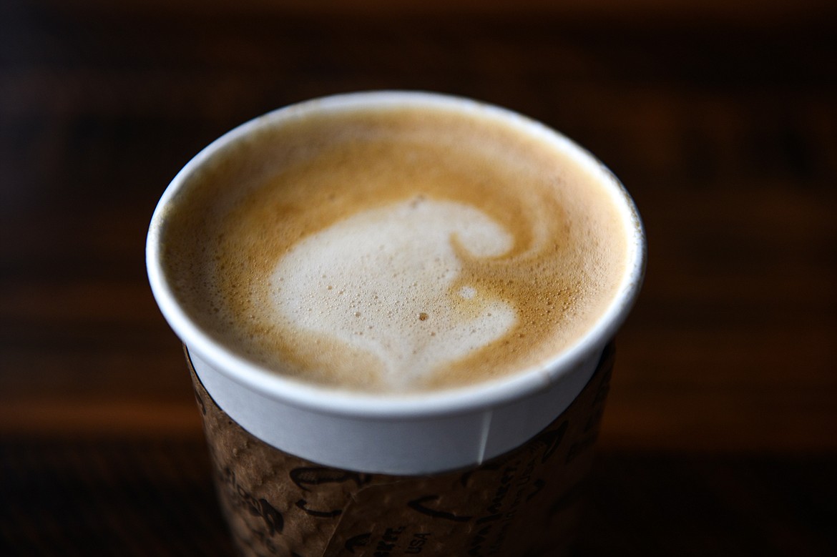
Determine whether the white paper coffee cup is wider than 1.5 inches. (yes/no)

yes

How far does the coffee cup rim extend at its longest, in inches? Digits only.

3.4

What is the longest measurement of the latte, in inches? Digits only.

3.7

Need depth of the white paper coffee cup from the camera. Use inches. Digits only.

8.3

